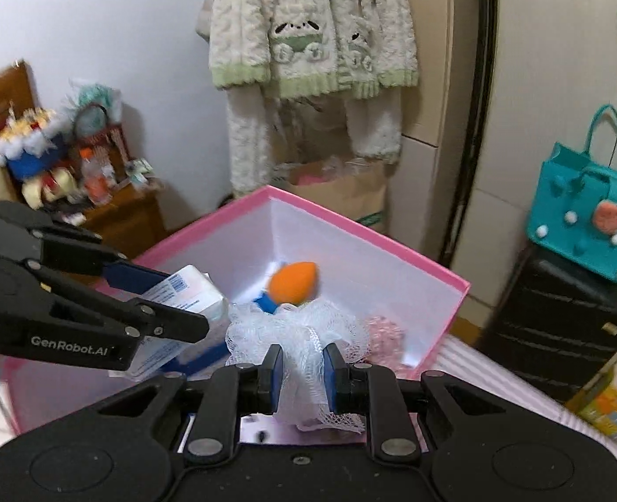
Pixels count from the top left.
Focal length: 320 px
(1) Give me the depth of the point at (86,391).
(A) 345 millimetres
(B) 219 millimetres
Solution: (B) 219 millimetres
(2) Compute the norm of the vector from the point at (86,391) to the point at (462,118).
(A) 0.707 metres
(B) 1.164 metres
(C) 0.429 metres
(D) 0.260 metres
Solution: (B) 1.164 metres
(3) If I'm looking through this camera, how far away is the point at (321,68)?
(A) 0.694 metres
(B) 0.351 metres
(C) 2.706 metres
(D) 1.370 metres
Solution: (A) 0.694 metres
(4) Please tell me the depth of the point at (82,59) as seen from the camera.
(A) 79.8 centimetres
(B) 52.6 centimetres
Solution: (A) 79.8 centimetres
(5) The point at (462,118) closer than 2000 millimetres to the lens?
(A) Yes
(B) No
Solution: (A) Yes
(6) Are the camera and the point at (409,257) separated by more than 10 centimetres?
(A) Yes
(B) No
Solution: (A) Yes
